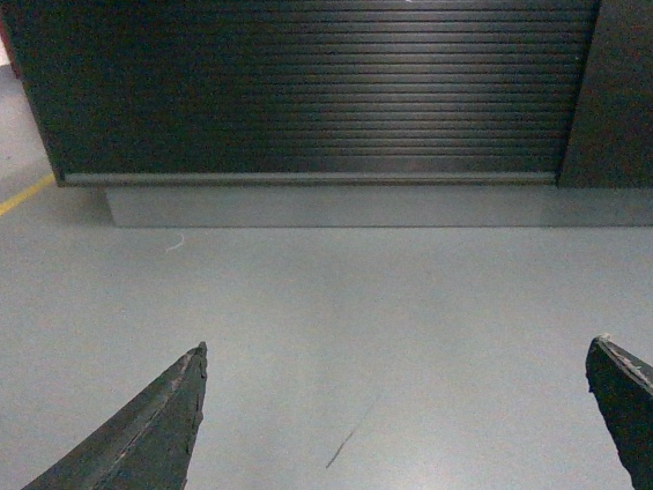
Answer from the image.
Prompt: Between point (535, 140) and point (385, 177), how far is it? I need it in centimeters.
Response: around 38.6 cm

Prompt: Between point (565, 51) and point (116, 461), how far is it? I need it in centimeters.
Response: around 123.4 cm

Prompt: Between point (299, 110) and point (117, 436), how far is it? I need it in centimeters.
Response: around 113.4 cm

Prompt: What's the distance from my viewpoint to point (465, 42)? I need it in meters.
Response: around 1.061 m

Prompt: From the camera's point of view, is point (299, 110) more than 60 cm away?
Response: yes

